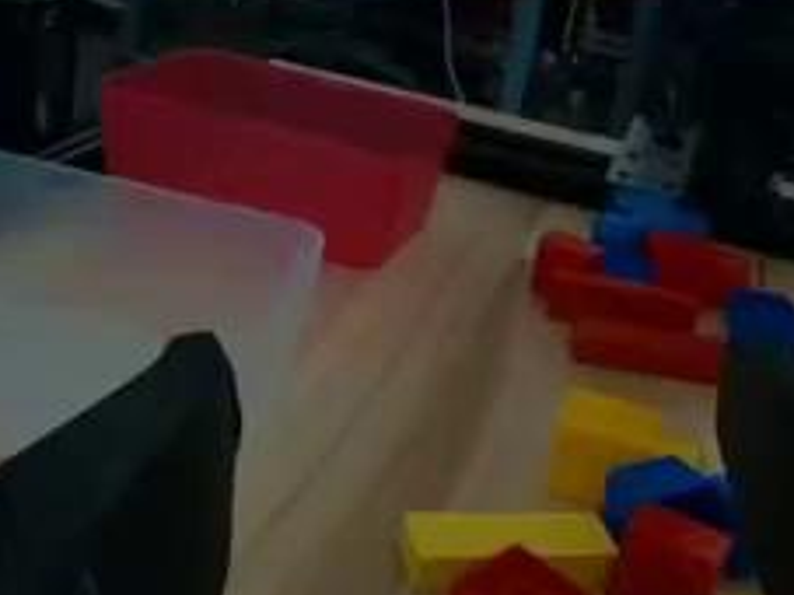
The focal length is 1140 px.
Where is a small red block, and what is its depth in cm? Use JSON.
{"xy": [585, 295], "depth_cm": 58.6}
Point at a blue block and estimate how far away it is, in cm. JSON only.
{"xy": [750, 309], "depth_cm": 58.4}
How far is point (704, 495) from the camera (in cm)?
40.5
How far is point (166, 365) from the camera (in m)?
0.098
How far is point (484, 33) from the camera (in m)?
3.121
